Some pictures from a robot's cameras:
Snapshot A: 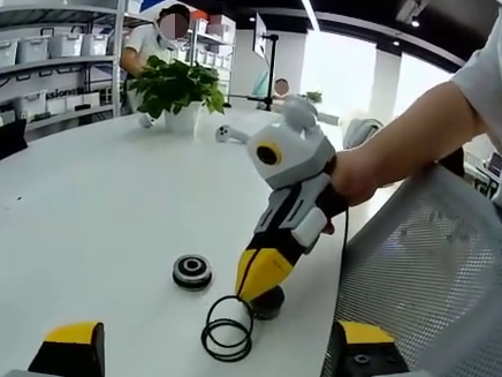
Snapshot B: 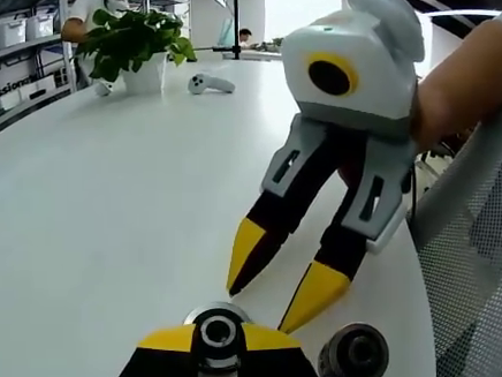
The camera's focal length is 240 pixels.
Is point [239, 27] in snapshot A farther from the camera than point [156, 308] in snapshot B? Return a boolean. true
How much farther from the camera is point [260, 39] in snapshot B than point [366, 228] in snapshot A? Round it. 404 centimeters
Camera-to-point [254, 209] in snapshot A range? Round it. 42 centimeters
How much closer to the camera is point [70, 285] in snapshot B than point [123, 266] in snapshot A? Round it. 11 centimeters
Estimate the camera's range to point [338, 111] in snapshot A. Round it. 482 centimeters
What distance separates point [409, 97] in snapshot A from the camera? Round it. 414 centimeters
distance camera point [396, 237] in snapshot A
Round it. 28 centimeters
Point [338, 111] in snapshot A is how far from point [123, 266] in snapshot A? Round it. 531 centimeters
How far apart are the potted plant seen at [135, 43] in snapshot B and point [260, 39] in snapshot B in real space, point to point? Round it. 472 centimeters
